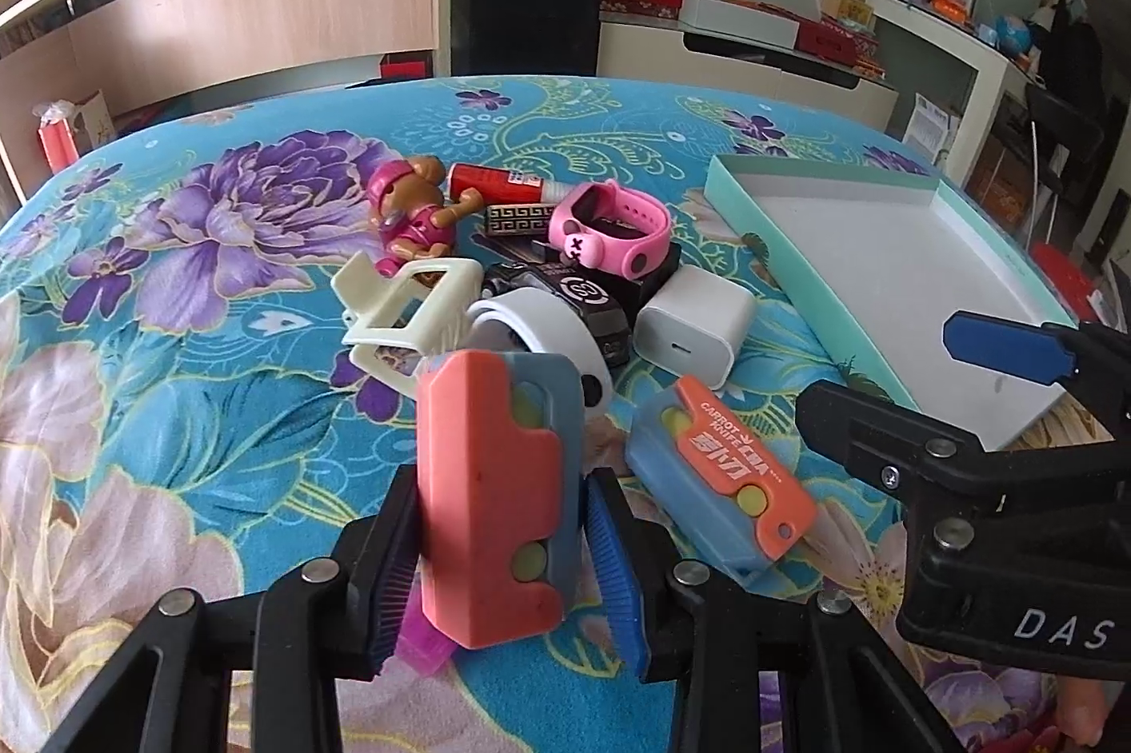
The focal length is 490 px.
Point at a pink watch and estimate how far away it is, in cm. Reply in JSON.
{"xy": [621, 242], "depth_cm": 17.6}
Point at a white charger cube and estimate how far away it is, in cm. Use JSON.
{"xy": [693, 328], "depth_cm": 17.5}
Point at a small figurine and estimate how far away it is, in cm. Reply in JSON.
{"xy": [413, 224], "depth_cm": 21.9}
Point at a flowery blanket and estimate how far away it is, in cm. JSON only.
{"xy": [141, 408], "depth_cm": 16.6}
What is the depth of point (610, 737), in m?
0.101
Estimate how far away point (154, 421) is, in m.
0.162
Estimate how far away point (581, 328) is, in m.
0.147
